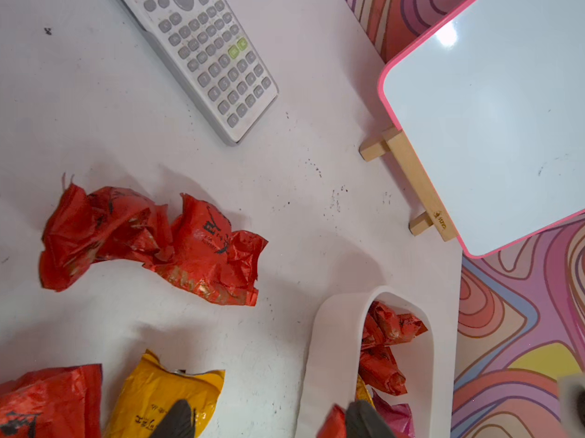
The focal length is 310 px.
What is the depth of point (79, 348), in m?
0.18
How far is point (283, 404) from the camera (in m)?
0.29
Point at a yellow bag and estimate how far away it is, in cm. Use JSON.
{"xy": [154, 386], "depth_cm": 18.3}
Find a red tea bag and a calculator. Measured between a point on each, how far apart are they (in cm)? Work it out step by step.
Red tea bag: at (380, 373), depth ≈ 32.9 cm
Calculator: at (191, 28), depth ≈ 23.0 cm
Gap in the image plane ≈ 32.9 cm
Depth gap = 32.9 - 23.0 = 9.9 cm
Total distance = sqrt(gap in the image plane^2 + depth gap^2) = sqrt(32.9^2 + 9.9^2) = 34.4 cm
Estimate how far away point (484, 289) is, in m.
0.65
